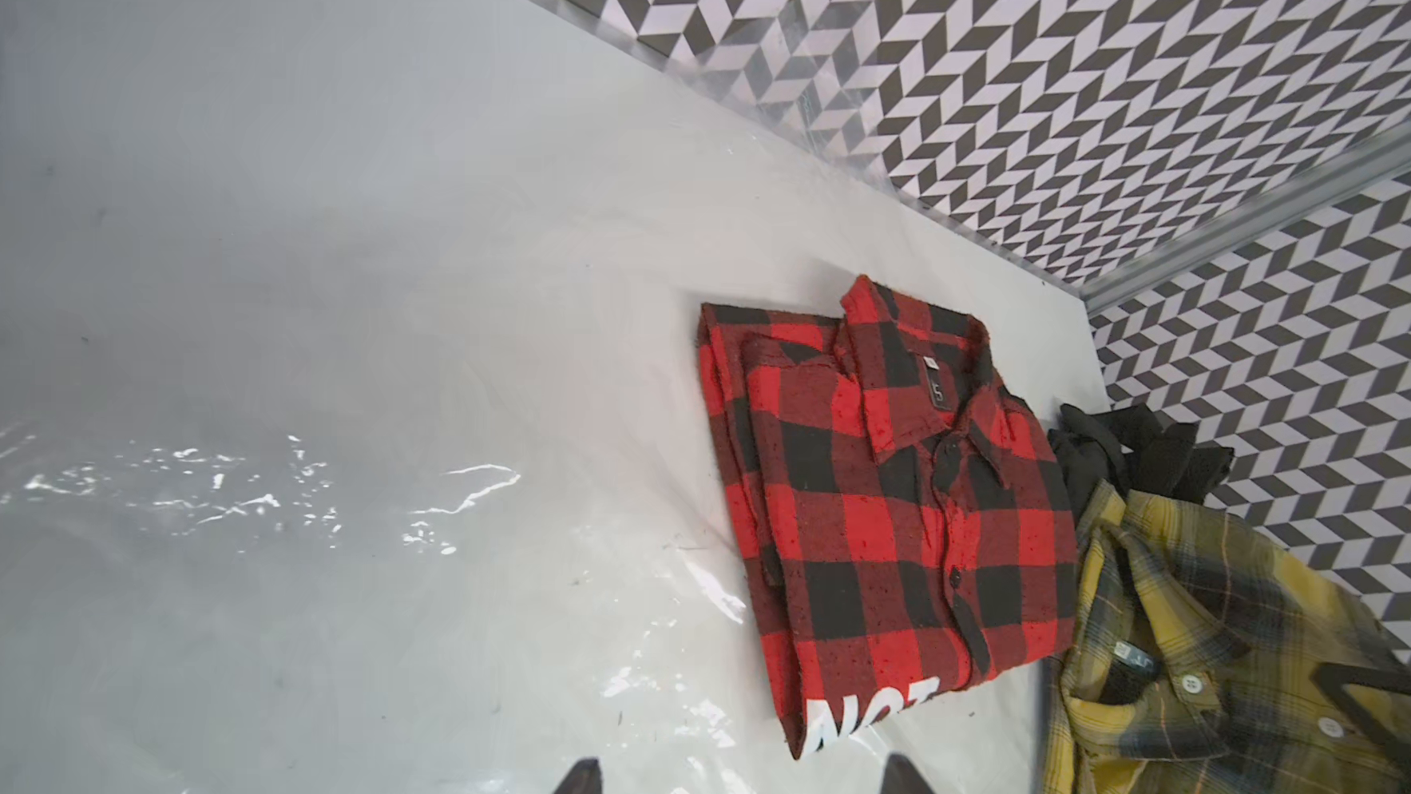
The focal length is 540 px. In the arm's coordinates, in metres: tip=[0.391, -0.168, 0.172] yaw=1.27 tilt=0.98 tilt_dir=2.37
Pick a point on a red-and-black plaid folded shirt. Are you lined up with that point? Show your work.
Red-and-black plaid folded shirt: at (899, 533)
Going straight down, the gripper lands at: (471, 699)
Offset right in the picture ≈ 0.218 m
Offset up in the picture ≈ 0.079 m
Picture right, in the arm's axes = (cos(yaw), sin(yaw)) = (cos(1.27), sin(1.27)) = (0.296, 0.955)
Picture up, in the arm's axes = (-sin(yaw), cos(yaw)) = (-0.955, 0.296)
Move = offset right · picture right + offset up · picture up = 0.218 · (0.296, 0.955) + 0.079 · (-0.955, 0.296) = (-0.011, 0.232) m
New position = tip + move = (0.391, -0.168) + (-0.011, 0.232) = (0.380, 0.064) m
Distance to move = √((-0.011)² + 0.232²) = 0.232 m
Lined up (within 0.02 m)? 0.232 ≥ 0.02, so no
